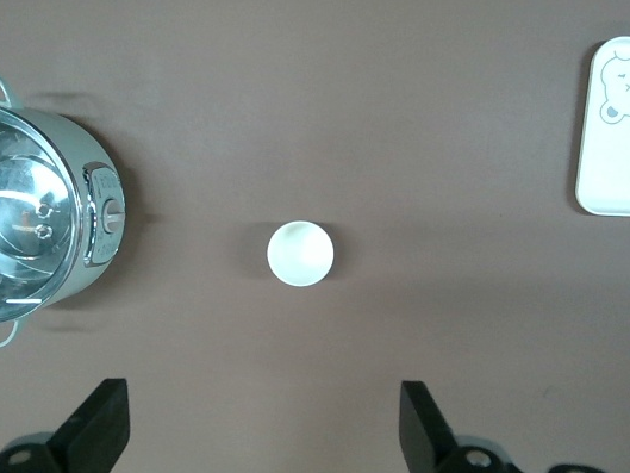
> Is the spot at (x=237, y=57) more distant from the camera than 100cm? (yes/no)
no
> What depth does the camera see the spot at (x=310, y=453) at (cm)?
~66.3cm
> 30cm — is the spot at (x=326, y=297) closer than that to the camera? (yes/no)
no
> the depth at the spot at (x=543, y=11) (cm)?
~58.5cm
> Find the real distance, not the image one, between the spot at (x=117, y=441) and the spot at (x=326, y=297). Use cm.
~49.7cm
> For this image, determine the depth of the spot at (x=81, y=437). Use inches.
~4.6in
